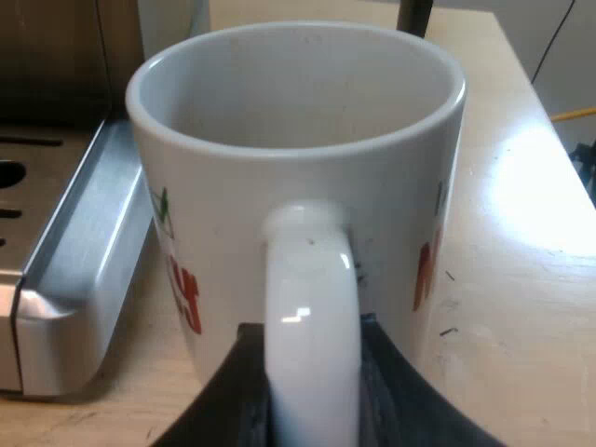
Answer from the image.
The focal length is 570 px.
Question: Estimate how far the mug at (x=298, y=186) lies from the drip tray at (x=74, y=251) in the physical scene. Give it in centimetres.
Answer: Roughly 13.9 cm

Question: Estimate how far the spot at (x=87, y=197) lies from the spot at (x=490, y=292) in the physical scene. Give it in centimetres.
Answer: Roughly 20.4 cm

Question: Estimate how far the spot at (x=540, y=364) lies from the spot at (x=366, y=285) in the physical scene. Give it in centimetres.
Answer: Roughly 16.4 cm

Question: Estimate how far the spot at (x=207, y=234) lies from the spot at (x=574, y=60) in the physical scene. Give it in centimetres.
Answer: Roughly 120.5 cm

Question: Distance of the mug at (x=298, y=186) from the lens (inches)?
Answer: Roughly 4.7 in

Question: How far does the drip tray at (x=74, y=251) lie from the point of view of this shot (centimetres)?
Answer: Roughly 22.4 cm

